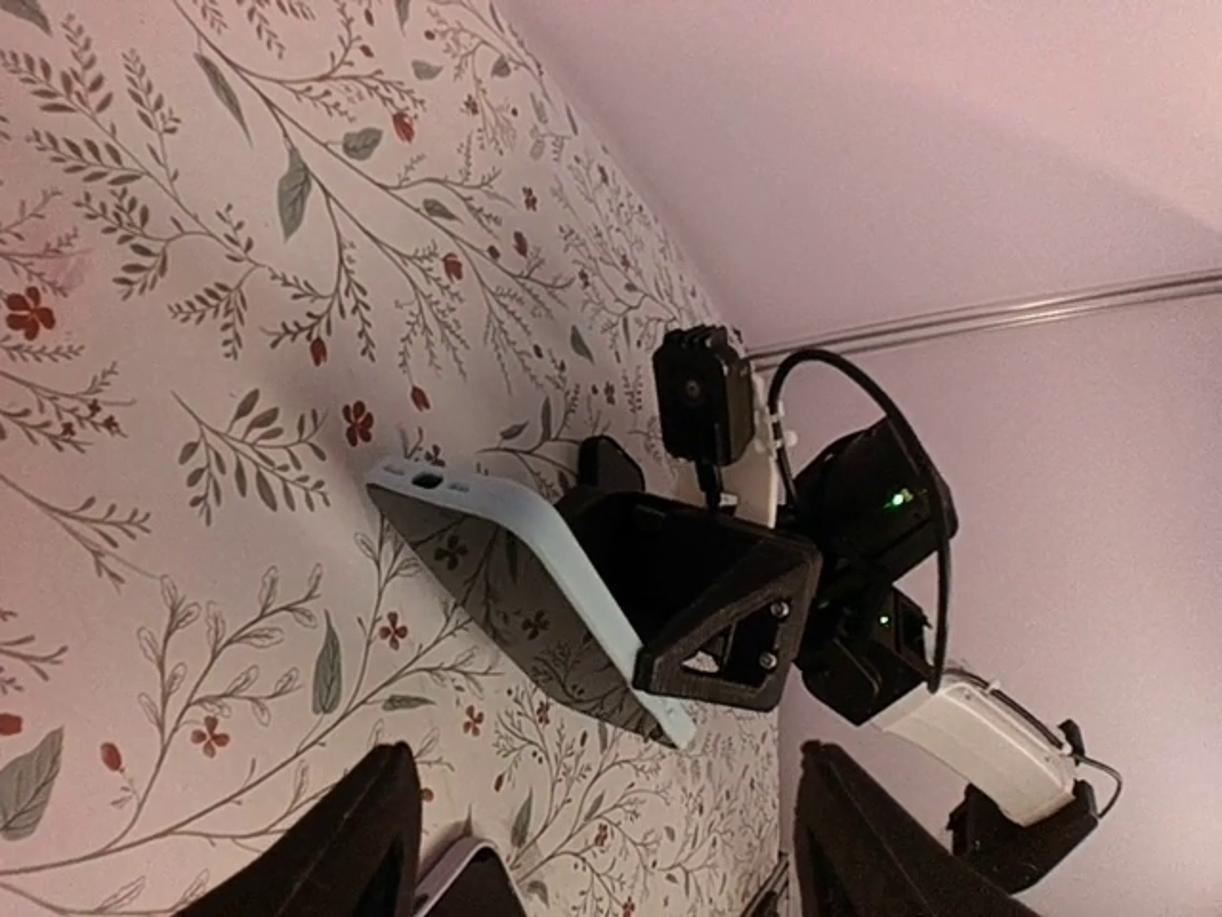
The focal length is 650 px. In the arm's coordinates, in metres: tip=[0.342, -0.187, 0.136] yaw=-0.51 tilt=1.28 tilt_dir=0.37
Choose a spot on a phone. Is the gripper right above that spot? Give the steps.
Phone: at (468, 883)
Spot straight below the gripper: (181, 710)
Gap right in the image ≈ 0.122 m
Gap up in the image ≈ -0.067 m
Image right, in the arm's axes = (cos(yaw), sin(yaw)) = (cos(-0.51), sin(-0.51)) = (0.873, -0.488)
Image up, in the arm's axes = (-sin(yaw), cos(yaw)) = (0.488, 0.873)
Move = gap right · image right + gap up · image up = 0.122 · (0.873, -0.488) + (-0.067) · (0.488, 0.873) = (0.074, -0.118) m
New position = tip + move = (0.342, -0.187) + (0.074, -0.118) = (0.416, -0.305) m
Distance to move = √(0.074² + (-0.118)²) = 0.139 m
Lined up (within 0.02 m)? 0.139 ≥ 0.02, so no
